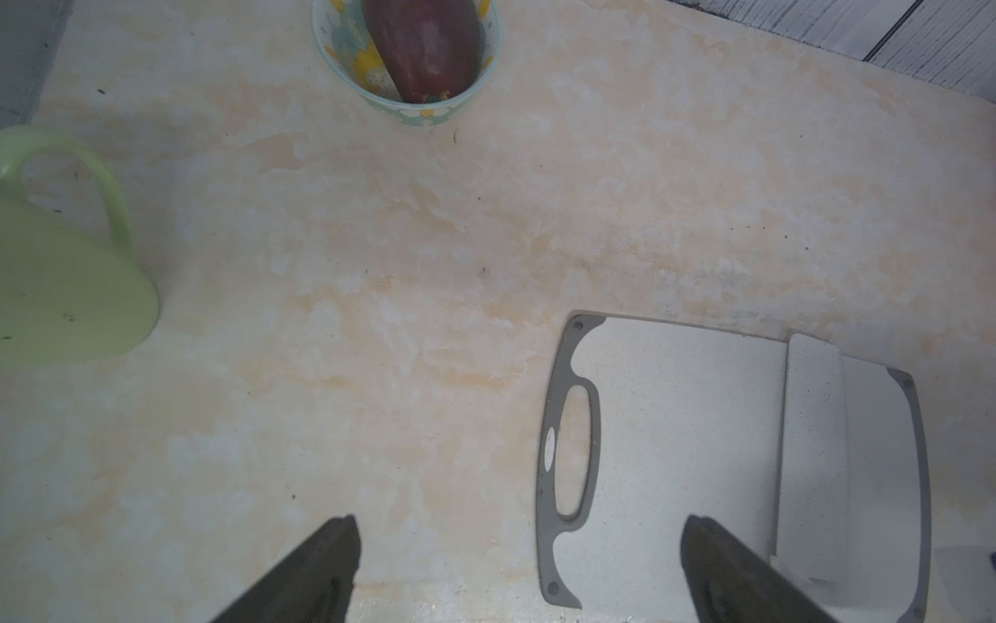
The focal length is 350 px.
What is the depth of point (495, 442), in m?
0.250
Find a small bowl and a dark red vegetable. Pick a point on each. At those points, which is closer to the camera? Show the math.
Small bowl: pixel (344, 42), depth ≈ 24.0 cm
Dark red vegetable: pixel (423, 33), depth ≈ 21.1 cm
Comparison: 21.1 < 24.0
Closer to the camera: dark red vegetable
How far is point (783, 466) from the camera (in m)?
0.281
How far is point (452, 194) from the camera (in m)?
0.270
